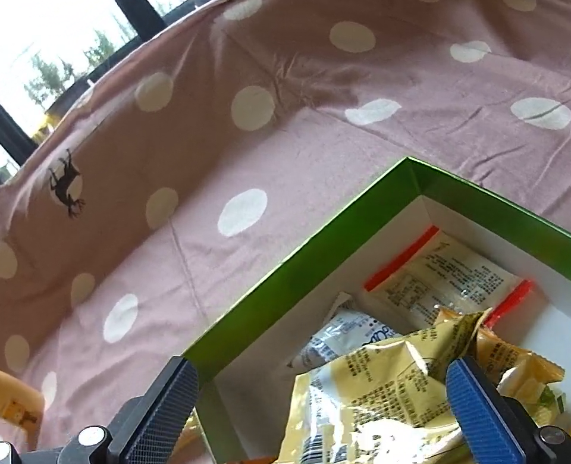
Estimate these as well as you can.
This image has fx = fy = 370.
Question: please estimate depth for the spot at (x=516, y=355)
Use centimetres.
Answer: 13.3 centimetres

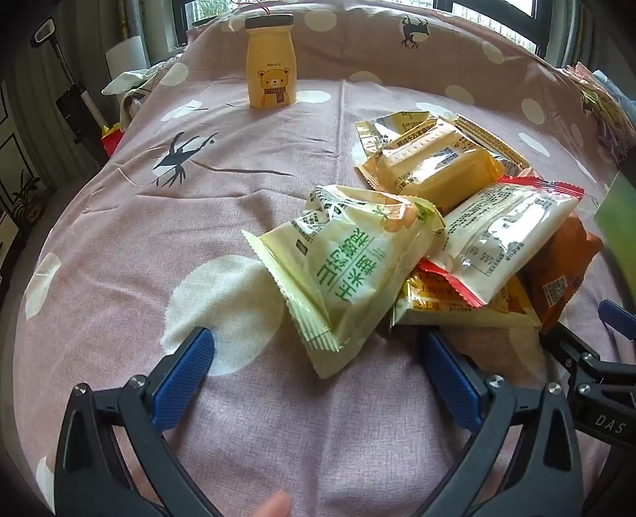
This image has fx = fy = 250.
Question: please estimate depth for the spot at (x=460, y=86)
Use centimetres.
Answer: 35.4 centimetres

